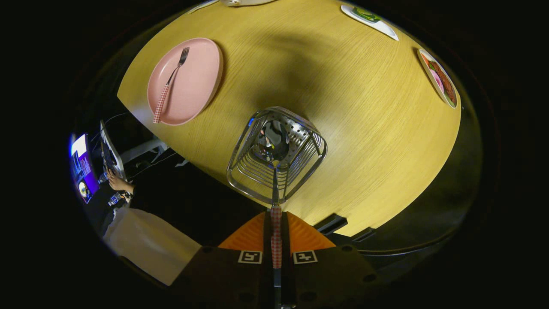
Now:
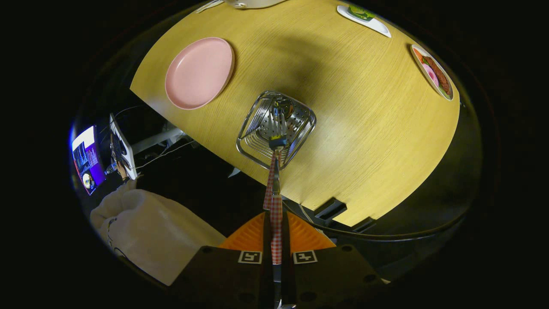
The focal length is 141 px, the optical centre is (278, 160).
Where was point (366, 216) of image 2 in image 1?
[366, 227]
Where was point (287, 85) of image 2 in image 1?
[285, 94]
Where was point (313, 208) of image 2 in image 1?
[312, 224]
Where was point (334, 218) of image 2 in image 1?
[334, 231]
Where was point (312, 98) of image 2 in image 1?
[315, 110]
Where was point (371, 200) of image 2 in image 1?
[372, 212]
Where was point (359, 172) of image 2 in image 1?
[362, 189]
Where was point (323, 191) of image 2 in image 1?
[323, 208]
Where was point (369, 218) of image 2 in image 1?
[369, 228]
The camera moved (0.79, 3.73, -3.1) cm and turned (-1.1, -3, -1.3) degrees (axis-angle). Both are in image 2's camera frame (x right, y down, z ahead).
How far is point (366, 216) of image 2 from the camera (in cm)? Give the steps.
Same point in image 1: (366, 227)
Lens distortion: too large to triangulate
Depth by eye ≈ 34.8 cm
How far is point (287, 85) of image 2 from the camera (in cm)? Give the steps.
Same point in image 1: (285, 94)
Lens distortion: too large to triangulate
Depth by eye ≈ 22.0 cm
